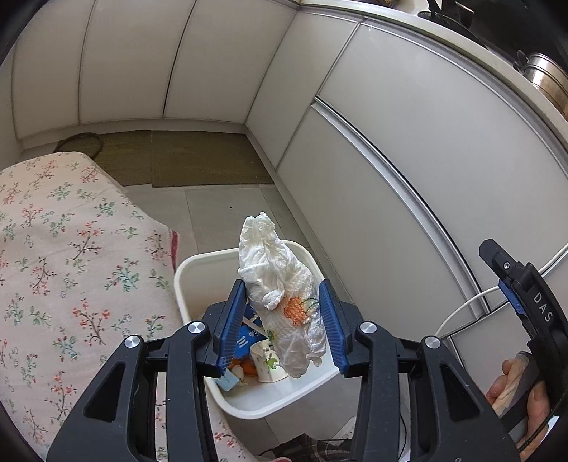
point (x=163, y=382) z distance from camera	0.170 m.
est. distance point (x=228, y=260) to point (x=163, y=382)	0.194 m.
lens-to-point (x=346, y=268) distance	0.591 m.
